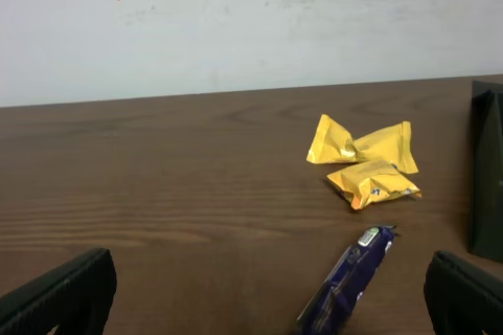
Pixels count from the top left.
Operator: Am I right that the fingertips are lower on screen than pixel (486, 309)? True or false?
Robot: False
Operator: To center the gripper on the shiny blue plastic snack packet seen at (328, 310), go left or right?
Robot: Right
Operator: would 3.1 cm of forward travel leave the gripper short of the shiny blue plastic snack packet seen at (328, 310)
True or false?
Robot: True
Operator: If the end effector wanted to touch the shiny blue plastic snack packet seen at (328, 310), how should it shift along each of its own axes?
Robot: 4.1 cm right, 11.6 cm down and 7.8 cm forward
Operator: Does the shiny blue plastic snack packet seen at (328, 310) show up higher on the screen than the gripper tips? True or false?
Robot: False
